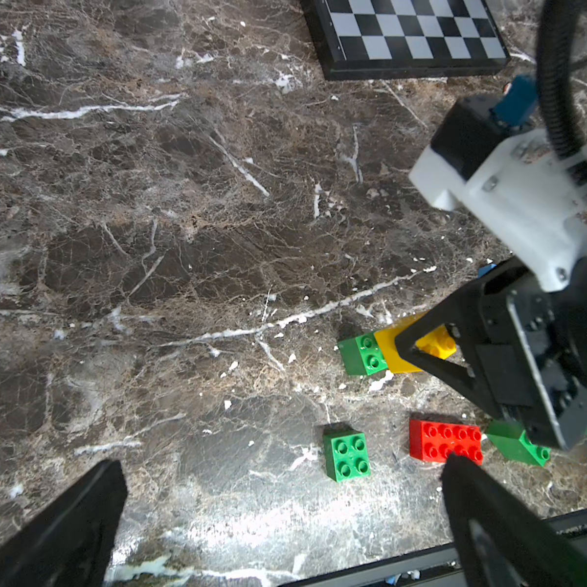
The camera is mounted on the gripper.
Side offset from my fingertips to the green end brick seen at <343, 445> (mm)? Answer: 56mm to the right.
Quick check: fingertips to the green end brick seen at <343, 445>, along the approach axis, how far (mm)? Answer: Approximately 128mm.
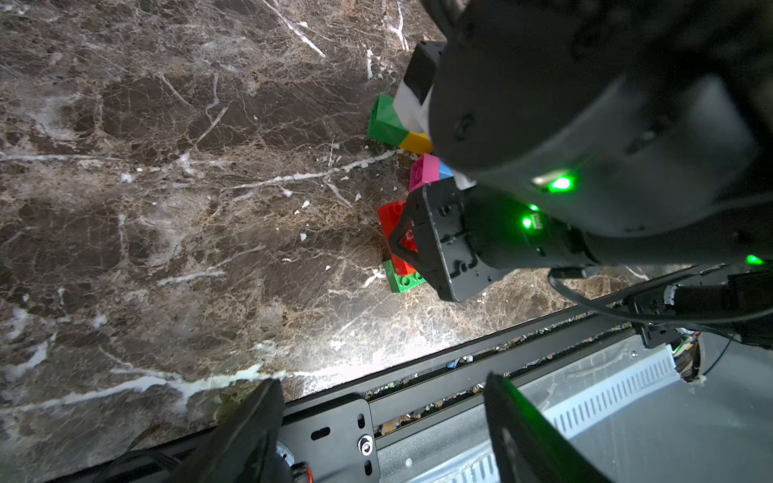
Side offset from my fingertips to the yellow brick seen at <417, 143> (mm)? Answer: 43mm to the right.
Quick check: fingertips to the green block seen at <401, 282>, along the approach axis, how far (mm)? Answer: Approximately 157mm.
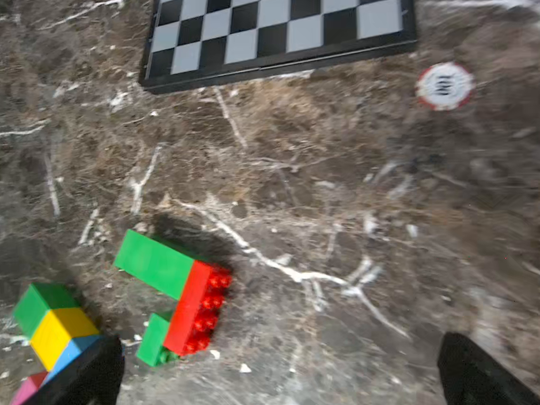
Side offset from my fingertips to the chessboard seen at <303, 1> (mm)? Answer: 24mm to the right.
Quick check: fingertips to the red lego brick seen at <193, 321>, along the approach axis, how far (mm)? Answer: Approximately 106mm.
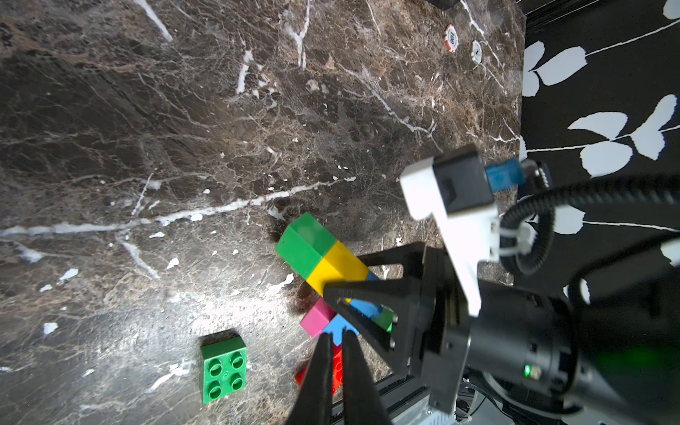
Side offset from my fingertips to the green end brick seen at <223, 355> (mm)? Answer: 86mm to the left.
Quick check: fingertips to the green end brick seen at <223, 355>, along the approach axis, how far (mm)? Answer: Approximately 55mm.
